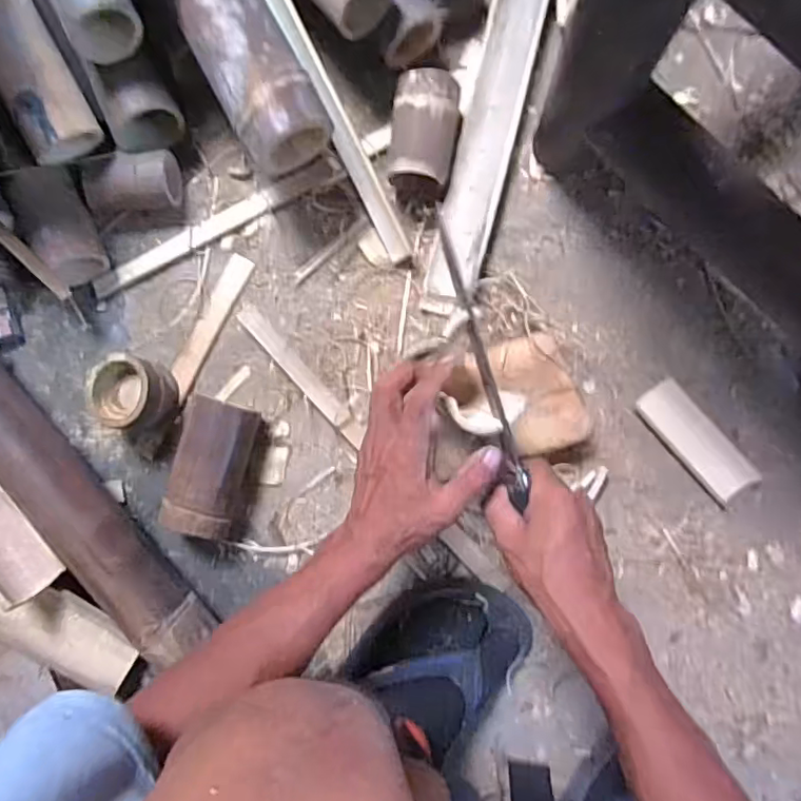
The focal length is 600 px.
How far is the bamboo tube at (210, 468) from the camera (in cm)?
63.4
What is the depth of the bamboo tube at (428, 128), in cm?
61.1
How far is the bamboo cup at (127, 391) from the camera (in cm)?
64.3
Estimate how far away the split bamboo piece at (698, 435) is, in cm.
59.3
